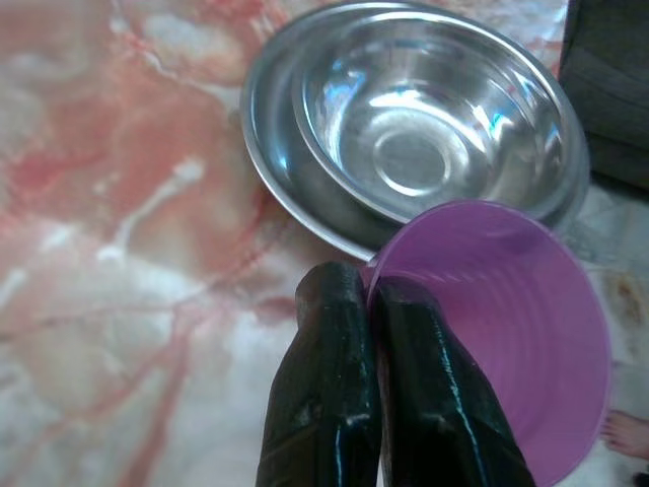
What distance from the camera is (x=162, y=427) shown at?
18.2 centimetres

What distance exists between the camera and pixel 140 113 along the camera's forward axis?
258mm

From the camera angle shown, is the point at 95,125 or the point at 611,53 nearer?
the point at 95,125

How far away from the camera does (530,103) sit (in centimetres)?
24.5

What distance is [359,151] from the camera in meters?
0.24

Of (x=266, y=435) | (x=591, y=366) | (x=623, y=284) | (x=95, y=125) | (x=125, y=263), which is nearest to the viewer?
(x=266, y=435)

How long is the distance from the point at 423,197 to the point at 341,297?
6.86 inches

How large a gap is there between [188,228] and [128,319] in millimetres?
55

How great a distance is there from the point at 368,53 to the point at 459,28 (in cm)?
6.2

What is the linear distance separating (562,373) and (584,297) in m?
0.02

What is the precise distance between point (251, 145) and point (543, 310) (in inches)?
5.94

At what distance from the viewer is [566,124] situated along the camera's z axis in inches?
9.37

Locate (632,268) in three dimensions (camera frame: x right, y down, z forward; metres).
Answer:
(0.809, 0.066, 1.100)

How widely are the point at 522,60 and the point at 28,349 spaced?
1.019ft

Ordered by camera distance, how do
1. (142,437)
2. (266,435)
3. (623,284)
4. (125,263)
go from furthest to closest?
1. (623,284)
2. (125,263)
3. (142,437)
4. (266,435)

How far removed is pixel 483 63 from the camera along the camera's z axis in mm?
254

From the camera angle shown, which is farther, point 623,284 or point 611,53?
point 623,284

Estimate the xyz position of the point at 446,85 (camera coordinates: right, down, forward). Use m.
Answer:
(0.073, -0.097, 0.255)

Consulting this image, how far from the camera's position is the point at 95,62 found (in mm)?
275

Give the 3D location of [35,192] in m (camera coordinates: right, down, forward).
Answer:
(-0.162, -0.028, 0.228)

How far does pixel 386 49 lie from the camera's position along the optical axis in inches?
9.79

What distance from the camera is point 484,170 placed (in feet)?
0.80

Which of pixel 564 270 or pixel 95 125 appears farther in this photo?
pixel 95 125
